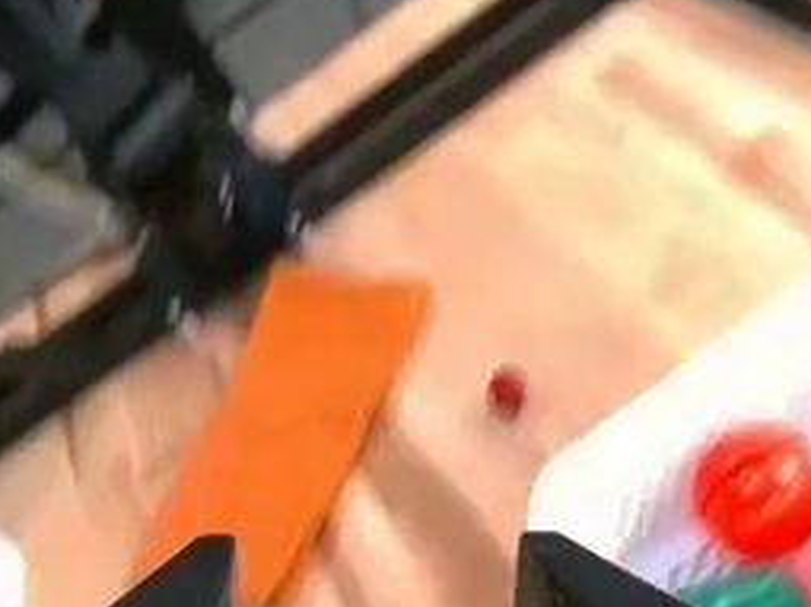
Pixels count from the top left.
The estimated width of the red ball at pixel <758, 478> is 53 millimeters.
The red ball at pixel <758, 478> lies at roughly 414 millimeters from the camera.
